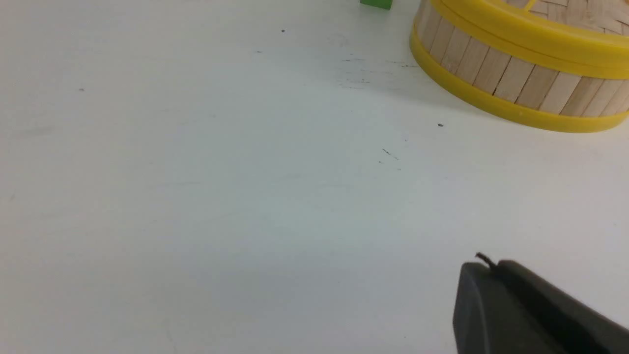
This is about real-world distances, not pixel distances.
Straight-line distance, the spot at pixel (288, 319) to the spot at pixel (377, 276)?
55 mm.

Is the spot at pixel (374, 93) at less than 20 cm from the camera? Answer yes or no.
No.

